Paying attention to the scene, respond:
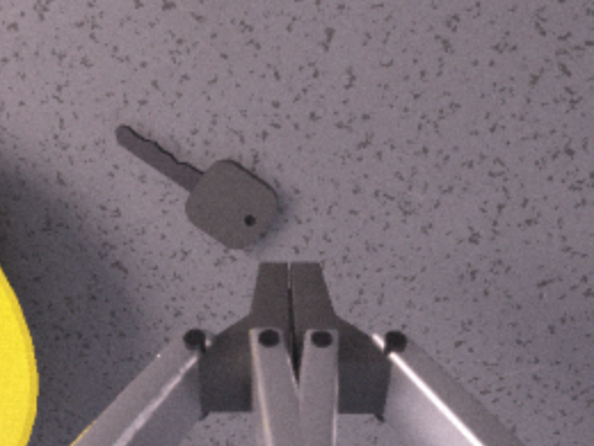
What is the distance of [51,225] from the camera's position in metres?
0.185

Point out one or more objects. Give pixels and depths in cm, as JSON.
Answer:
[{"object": "key", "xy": [211, 190], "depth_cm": 16.9}]

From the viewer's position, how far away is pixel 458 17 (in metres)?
0.143

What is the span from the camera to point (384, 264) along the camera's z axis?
17.9 cm

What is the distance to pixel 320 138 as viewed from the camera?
162 mm

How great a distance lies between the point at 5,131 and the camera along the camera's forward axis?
0.171m

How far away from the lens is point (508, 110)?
0.503ft

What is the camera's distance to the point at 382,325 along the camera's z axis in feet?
0.620

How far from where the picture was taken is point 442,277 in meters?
0.179
